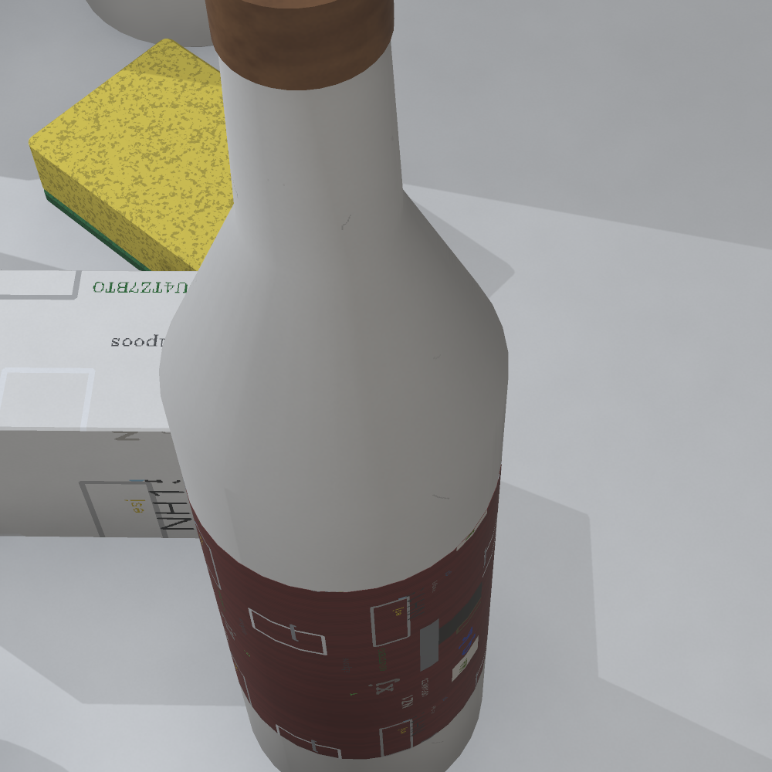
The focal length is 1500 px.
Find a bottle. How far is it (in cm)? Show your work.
Location: (337, 408)
Edge pixels: (160, 386), (507, 386)
Apparent size = 507 - 160 = 347 px
True size ≈ 7.4 cm
Depth = focal length · true size / apparent size = 1500 · 7.4 / 347 = 32.0 cm
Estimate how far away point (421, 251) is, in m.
0.29
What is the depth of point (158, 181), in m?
0.56
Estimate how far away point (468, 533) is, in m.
0.34
